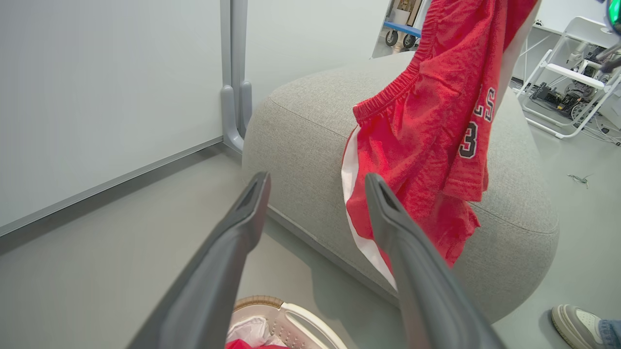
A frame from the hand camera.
Give the depth of the seat near (301, 140) relative to the camera. (in inches) Answer in JSON.
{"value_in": 15.2}

Quick one: depth of the point at (551, 133)? (in inches) Answer in JSON.
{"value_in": 64.5}

please estimate depth for the metal post near (233, 72)
(in inches) Answer in JSON.
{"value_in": 24.7}

Which is farther away in this picture, the point at (358, 273) or the point at (266, 14)? Answer in JSON.
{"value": "point at (266, 14)"}

Please report the distance between the lens and the point at (317, 92). (in inches) Answer in JSON.
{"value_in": 16.8}

I need to know if the point at (230, 193) is closer than 40 inches to the camera. Answer in JSON.
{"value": true}

depth from camera for the point at (537, 163)
(in inches) Answer in JSON.
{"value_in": 14.5}

What is the distance between the camera and the point at (353, 322)? (in inches) Answer in JSON.
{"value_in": 17.0}

